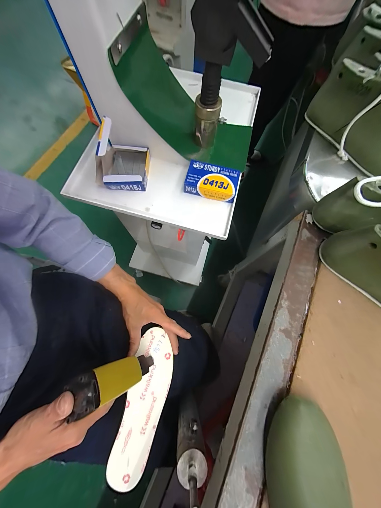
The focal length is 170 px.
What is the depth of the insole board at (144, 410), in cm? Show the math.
Edges: (162, 329), (119, 492)
True size ≈ 30.4 cm
Apparent size = √((162 - 119)² + (492 - 329)²) = 169 px
Distance from the camera = focal length · true size / apparent size = 170 · 30.4 / 169 = 30.6 cm
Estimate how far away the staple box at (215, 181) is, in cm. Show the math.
Edges: (186, 175), (238, 187)
True size ≈ 12.5 cm
Apparent size = √((238 - 186)² + (187 - 175)²) = 53 px
Distance from the camera = focal length · true size / apparent size = 170 · 12.5 / 53 = 40.1 cm
